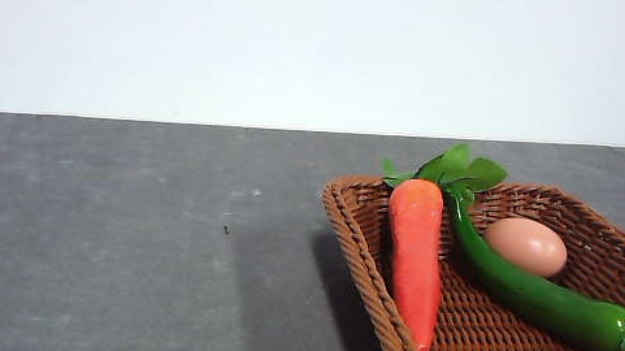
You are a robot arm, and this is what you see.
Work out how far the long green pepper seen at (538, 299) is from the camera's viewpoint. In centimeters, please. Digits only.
37.1

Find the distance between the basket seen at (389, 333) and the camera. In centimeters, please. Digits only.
27.4

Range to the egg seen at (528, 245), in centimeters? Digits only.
41.2

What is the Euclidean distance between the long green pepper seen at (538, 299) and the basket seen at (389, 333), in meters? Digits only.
0.146

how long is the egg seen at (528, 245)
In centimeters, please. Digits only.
5.7

